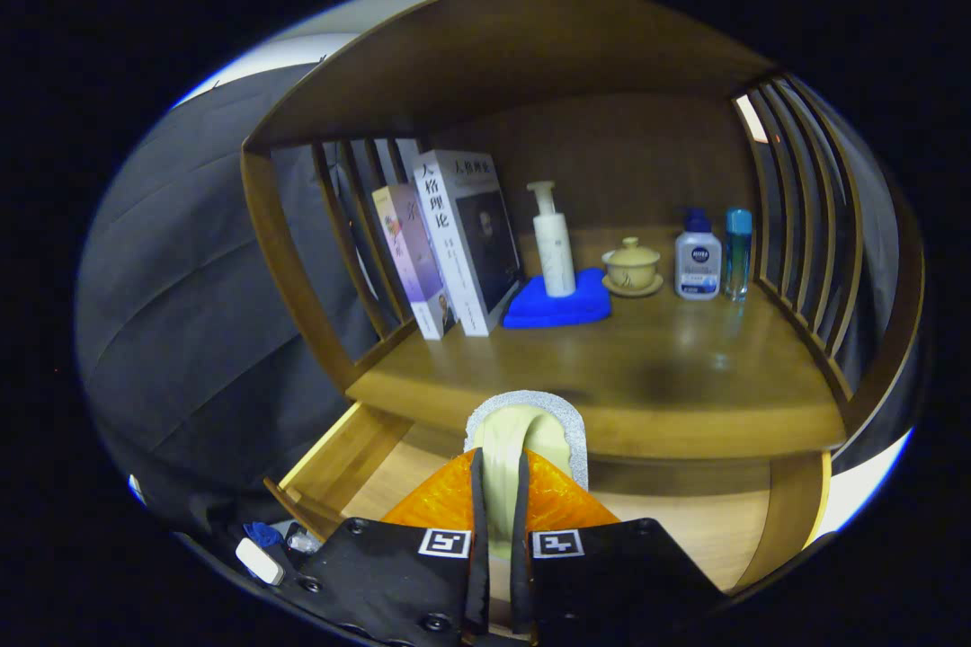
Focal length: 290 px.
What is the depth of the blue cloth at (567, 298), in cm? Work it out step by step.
True span ≈ 13.1 cm
Opposite edges: (509, 307), (608, 292)
Span in the image = sqrt((608 - 509)^2 + (307 - 292)^2) = 100 px
Distance = focal length * true span / span in the image = 290 * 13.1 / 100 = 38.0 cm
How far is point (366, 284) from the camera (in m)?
0.351
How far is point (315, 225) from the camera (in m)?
0.676
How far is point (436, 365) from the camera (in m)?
0.341
